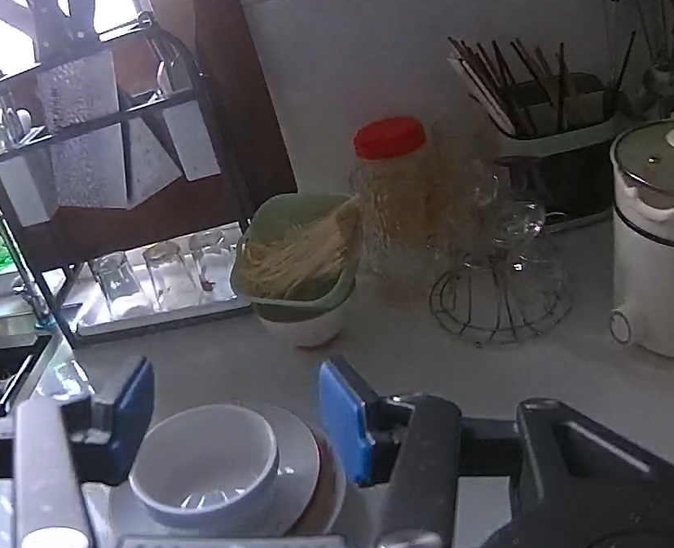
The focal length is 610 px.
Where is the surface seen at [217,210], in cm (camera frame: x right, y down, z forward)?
(-14.4, -7.6, 71.8)

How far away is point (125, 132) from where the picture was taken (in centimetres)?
63.4

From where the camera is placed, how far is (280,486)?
1.467 feet

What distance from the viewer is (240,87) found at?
0.714 metres

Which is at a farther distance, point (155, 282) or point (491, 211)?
point (155, 282)

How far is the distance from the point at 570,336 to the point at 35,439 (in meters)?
0.597

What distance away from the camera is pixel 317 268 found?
0.610 meters

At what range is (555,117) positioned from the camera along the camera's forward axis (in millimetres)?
694

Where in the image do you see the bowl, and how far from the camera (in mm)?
(205, 469), 505 mm

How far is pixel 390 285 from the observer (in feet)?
2.336

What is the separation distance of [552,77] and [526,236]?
263 millimetres

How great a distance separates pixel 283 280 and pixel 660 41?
0.561m

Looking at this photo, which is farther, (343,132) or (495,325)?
(343,132)

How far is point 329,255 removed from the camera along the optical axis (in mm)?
597

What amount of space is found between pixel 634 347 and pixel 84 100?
25.25 inches

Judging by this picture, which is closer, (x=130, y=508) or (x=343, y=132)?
(x=130, y=508)

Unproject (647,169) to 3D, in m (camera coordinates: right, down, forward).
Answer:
(0.275, -0.084, 0.475)

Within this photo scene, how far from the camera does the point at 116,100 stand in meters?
0.608
